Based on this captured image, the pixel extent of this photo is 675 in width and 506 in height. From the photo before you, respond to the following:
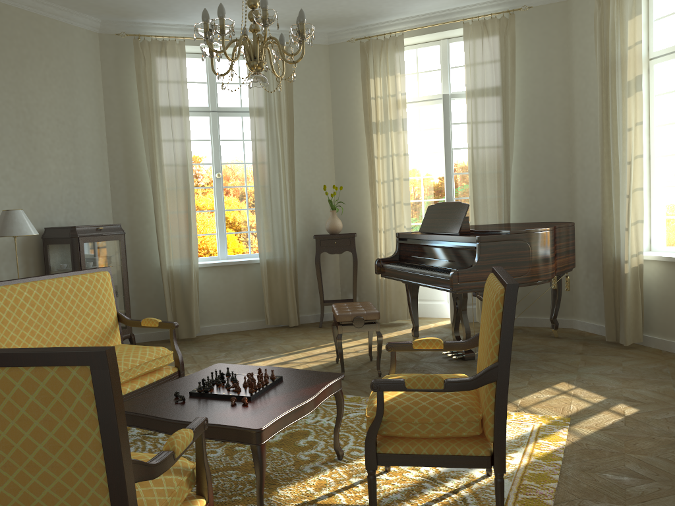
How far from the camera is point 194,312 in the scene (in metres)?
6.69

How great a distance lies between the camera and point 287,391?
3015 mm

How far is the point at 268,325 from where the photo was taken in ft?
23.8

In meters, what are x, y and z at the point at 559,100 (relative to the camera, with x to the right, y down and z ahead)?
(2.37, -1.63, 6.26)

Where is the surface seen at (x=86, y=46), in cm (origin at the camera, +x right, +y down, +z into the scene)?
(-271, -223, 630)

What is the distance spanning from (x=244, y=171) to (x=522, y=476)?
17.5ft

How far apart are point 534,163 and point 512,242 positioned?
7.11ft

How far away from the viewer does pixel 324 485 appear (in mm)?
2993

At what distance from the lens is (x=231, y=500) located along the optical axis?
2.89 m

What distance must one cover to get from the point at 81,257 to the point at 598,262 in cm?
512

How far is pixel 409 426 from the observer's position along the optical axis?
246cm

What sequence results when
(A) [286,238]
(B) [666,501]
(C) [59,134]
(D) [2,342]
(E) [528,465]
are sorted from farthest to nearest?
1. (A) [286,238]
2. (C) [59,134]
3. (D) [2,342]
4. (E) [528,465]
5. (B) [666,501]

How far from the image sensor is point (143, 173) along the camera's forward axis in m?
6.69

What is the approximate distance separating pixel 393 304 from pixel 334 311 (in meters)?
2.19

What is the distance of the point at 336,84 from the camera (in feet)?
24.1

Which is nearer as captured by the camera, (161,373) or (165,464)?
(165,464)

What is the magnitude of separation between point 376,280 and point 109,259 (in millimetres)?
3045

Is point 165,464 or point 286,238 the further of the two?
point 286,238

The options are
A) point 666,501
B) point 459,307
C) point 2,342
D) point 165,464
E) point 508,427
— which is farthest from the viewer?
point 459,307

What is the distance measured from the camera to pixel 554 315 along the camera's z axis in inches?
235

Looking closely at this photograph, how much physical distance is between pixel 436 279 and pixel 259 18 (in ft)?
8.44

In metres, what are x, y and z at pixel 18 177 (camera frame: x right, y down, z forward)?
(-3.04, -0.72, 5.57)

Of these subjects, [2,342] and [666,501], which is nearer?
[666,501]
